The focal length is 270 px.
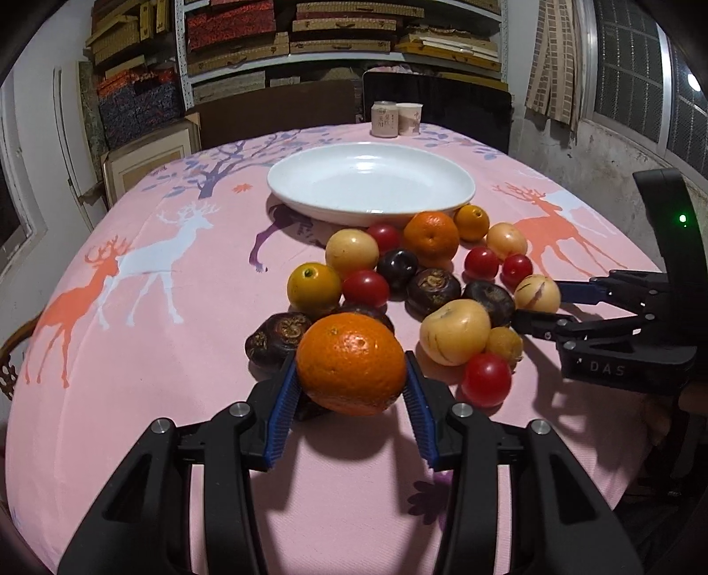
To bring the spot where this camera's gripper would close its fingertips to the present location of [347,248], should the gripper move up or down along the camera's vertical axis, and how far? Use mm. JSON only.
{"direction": "up", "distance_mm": 66}

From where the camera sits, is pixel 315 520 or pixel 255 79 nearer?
pixel 315 520

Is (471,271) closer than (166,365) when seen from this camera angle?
No

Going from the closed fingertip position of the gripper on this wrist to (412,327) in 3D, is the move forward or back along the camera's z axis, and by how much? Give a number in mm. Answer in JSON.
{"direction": "forward", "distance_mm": 50}

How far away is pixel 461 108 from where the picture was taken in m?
1.224

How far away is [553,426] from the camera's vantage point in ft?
0.377

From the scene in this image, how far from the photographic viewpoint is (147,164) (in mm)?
1027

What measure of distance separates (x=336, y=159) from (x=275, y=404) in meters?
0.399

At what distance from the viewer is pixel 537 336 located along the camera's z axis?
144 mm

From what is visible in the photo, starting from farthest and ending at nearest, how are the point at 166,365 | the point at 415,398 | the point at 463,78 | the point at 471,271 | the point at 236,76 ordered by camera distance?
the point at 463,78
the point at 236,76
the point at 471,271
the point at 166,365
the point at 415,398

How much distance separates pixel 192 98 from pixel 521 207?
1.549 meters

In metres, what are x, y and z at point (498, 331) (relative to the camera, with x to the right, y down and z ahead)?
(0.091, 0.025, 0.147)

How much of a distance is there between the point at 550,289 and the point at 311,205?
0.688 ft

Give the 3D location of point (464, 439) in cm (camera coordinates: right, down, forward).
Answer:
(3.1, 4.0, 6.1)

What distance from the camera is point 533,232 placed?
271 millimetres

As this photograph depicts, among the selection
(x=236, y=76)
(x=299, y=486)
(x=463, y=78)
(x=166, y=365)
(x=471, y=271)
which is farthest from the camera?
(x=463, y=78)

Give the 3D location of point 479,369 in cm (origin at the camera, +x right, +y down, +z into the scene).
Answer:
(6.7, 4.1, 12.6)

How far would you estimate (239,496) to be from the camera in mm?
42

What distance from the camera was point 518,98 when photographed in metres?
1.197

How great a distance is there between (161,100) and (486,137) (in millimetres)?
1959

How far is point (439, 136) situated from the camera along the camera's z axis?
0.593m

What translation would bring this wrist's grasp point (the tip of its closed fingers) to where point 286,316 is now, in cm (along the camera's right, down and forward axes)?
(-3.9, -1.9, 3.3)

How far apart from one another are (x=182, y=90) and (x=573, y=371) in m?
1.700

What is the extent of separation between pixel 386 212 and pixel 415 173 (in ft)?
0.651

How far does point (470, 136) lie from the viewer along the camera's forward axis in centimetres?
134.9

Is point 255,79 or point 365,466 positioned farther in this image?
point 255,79

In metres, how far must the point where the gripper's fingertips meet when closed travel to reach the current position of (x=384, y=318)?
0.044
